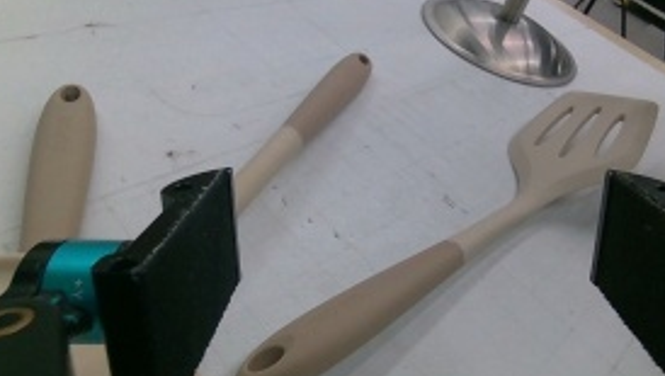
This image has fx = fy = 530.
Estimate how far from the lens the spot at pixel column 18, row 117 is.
24.9 centimeters

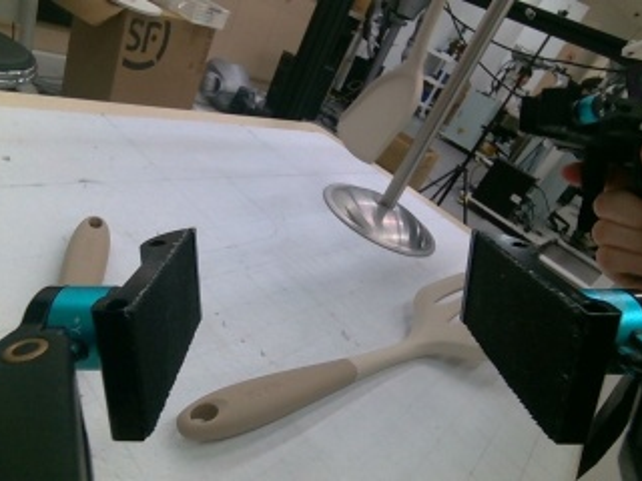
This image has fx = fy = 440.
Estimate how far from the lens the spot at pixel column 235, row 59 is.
302.7 centimeters

